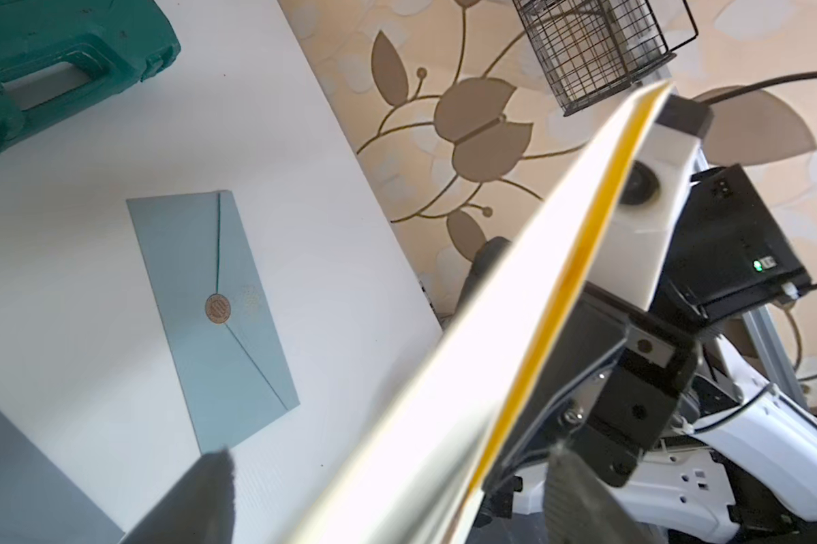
### If you measured the blue-grey envelope at <231, 365> with a tape, what would you get along its longest side? In cm, please. A rough figure will do. Number only.
22

### From this vantage point, how far off is the blue-grey envelope at <231, 365>? In cm, please. A rough figure will do. Number only.
42

### Can the hand, opened 8 cm, get around the blue-grey envelope at <231, 365>? Return a boolean.
false

